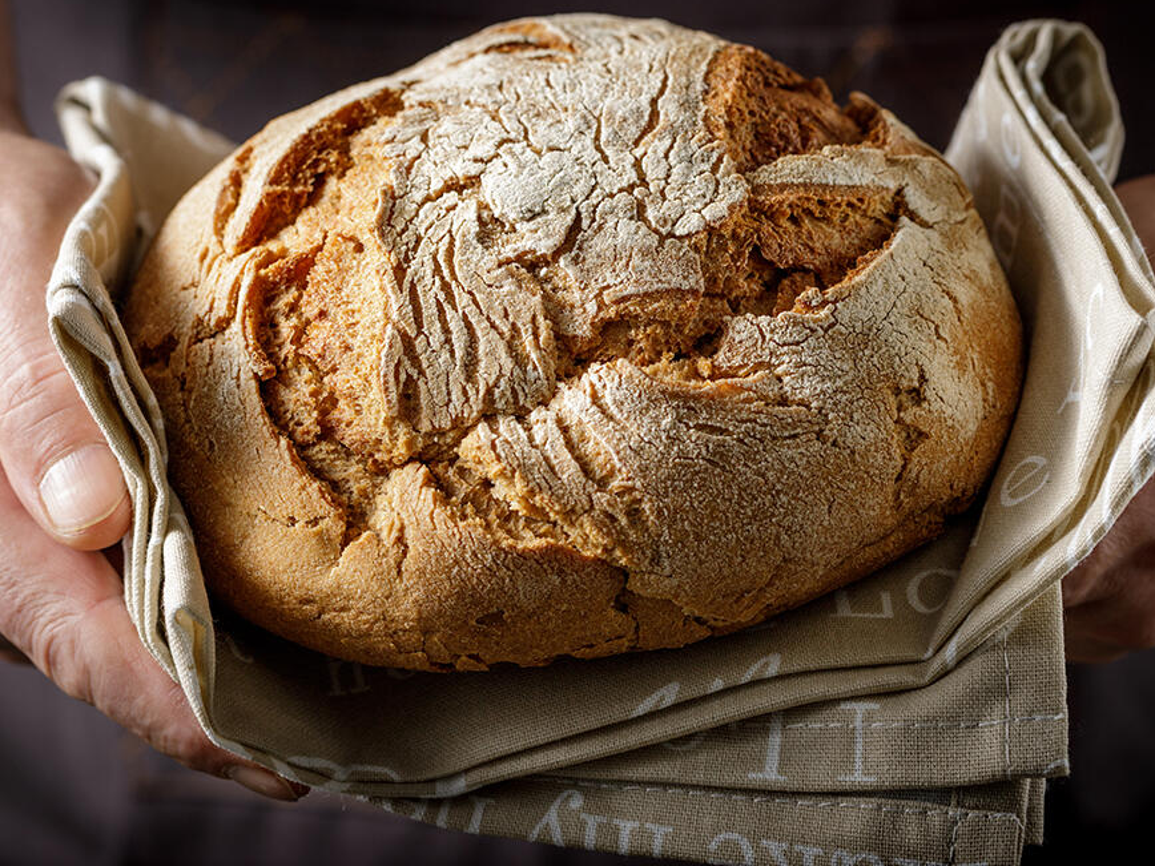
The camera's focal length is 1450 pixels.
What depth does the camera see the round bread loaf located at (x=568, y=350) at? Measure in m. No need to be exact. 0.38 m
Edge to edge, how wide is the round bread loaf located at (x=568, y=350)? Measure in m. No need to be exact. 0.23 m
